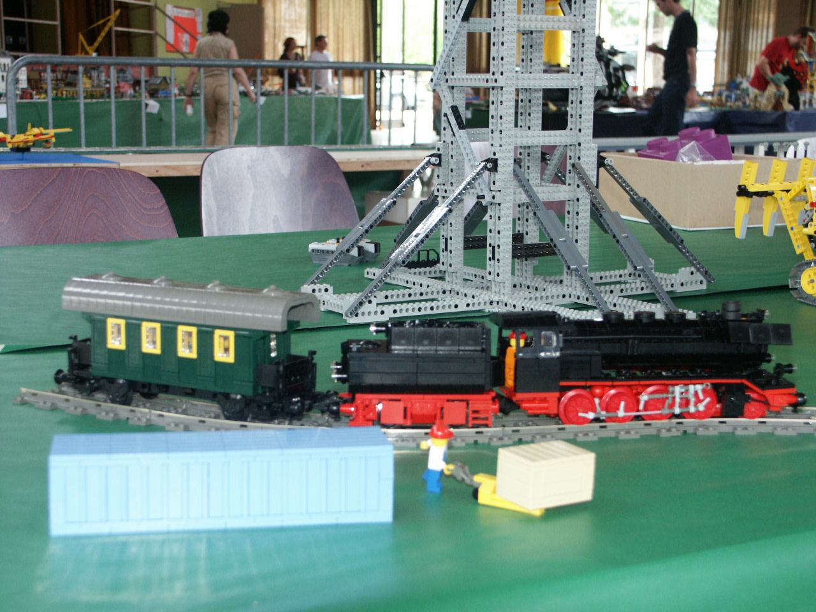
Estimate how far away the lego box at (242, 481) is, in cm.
75.2
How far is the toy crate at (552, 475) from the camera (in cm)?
77.8
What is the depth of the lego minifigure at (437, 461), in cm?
79.3
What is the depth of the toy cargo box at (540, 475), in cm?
77.8
